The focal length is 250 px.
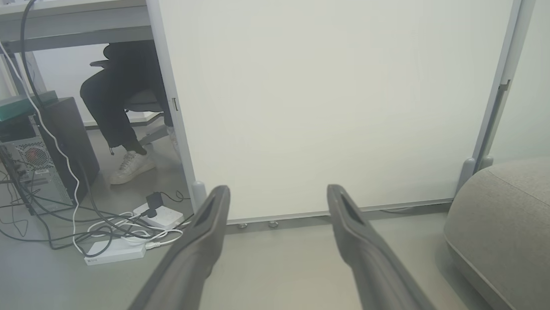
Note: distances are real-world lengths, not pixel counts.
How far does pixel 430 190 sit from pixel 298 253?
0.519 metres

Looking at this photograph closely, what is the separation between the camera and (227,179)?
2.485 ft

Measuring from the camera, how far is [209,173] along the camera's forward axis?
0.745 m

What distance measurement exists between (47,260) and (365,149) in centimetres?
111.4

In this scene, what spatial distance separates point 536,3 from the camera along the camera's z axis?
604 mm

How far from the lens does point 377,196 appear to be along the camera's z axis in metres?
0.839

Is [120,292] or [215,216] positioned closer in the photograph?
[215,216]

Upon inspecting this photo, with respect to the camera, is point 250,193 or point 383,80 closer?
point 383,80

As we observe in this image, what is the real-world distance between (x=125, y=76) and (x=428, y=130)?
1298mm

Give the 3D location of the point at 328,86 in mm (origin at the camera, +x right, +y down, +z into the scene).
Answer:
(144, -187, 663)

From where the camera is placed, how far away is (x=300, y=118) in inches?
27.38

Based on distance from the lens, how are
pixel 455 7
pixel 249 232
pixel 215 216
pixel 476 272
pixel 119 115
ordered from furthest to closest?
1. pixel 119 115
2. pixel 249 232
3. pixel 455 7
4. pixel 476 272
5. pixel 215 216

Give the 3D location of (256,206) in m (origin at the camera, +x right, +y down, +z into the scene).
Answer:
(-0.064, 0.172, 0.812)

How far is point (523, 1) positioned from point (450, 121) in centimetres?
36.3

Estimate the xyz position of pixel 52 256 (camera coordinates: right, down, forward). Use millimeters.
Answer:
(-765, 349, 819)

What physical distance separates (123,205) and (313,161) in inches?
35.44

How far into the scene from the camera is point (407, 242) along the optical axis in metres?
0.760

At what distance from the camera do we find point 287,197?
31.85 inches

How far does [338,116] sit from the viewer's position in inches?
27.66

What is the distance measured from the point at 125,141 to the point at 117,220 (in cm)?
48.2

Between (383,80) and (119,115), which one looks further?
(119,115)

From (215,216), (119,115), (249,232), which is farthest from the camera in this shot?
(119,115)

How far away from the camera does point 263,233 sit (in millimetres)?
856
